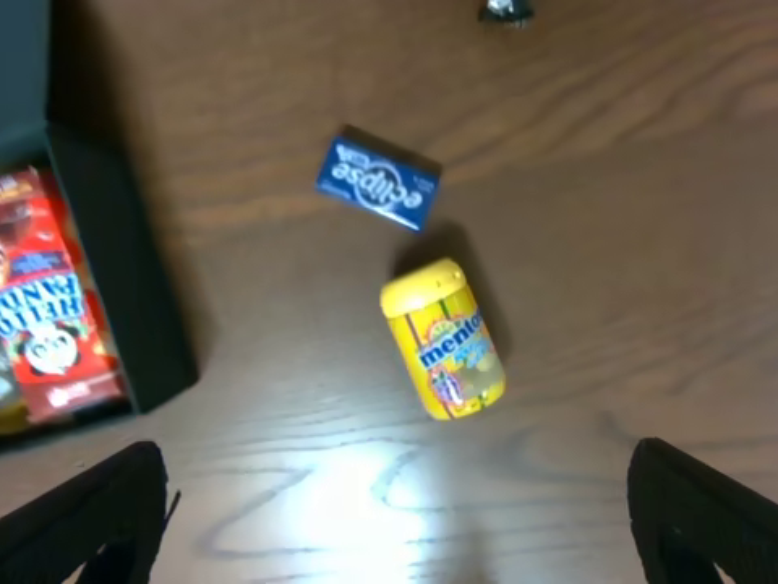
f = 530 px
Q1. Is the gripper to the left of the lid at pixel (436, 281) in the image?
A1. Yes

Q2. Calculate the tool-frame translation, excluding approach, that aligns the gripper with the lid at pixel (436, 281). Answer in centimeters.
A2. 2.6 right, 5.7 down

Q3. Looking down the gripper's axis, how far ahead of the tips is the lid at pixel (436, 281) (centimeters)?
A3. 22.1

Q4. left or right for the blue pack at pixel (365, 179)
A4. left

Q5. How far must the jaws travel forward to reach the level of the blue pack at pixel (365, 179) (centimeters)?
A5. 27.4

